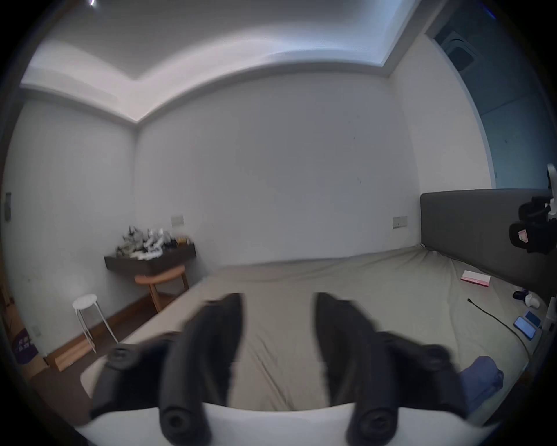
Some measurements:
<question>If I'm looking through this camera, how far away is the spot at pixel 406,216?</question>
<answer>Approx. 124.7 centimeters.</answer>
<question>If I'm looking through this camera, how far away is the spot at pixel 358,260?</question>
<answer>Approx. 122.9 centimeters.</answer>
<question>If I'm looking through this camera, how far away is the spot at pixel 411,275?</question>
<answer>Approx. 78.1 centimeters.</answer>
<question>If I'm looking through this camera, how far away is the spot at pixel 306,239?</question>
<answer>Approx. 138.7 centimeters.</answer>
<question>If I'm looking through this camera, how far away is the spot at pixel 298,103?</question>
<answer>Approx. 125.9 centimeters.</answer>
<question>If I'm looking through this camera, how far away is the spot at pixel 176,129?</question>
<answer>Approx. 141.3 centimeters.</answer>
